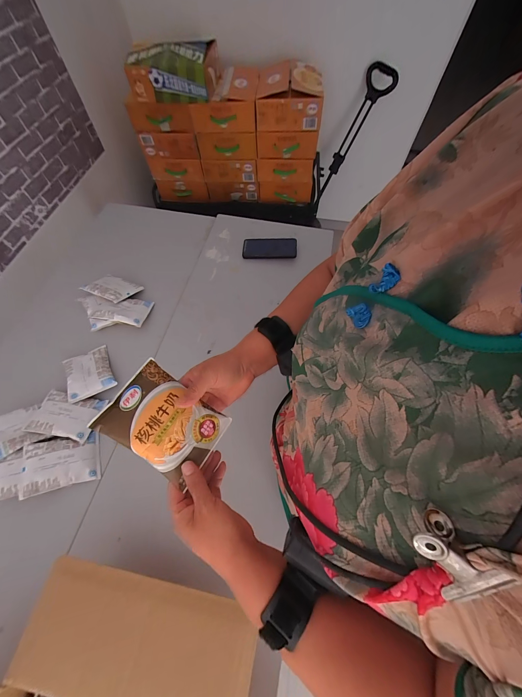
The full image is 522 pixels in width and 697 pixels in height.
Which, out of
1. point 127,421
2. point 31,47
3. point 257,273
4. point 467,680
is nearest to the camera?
point 467,680

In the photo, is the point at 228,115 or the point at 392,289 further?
the point at 228,115

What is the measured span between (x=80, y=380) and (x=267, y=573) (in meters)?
0.561

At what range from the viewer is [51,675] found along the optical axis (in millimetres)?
327

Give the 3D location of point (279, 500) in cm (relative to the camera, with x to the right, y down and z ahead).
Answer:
(4.4, 36.8, 64.2)

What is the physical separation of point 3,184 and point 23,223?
0.121 meters

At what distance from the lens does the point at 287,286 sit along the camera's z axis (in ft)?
2.476

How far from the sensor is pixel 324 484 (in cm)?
21.3

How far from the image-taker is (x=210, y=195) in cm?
142.2

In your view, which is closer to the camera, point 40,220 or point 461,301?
point 461,301

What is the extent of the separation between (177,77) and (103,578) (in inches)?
58.67

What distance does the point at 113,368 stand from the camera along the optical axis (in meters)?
0.645

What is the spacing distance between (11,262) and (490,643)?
4.341 feet

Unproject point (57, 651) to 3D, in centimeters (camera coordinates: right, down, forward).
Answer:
(-25.6, 38.2, 33.5)

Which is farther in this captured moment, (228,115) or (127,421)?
(228,115)

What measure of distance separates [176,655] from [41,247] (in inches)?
49.32

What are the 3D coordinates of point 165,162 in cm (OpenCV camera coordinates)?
(-47.0, -91.5, 130.7)

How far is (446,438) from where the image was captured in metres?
0.158

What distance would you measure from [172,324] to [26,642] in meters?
0.560

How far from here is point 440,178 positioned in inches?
7.78

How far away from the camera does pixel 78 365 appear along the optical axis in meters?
0.626

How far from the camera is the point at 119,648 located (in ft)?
1.110

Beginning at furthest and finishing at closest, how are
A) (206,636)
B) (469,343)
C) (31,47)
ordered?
(31,47) > (206,636) > (469,343)
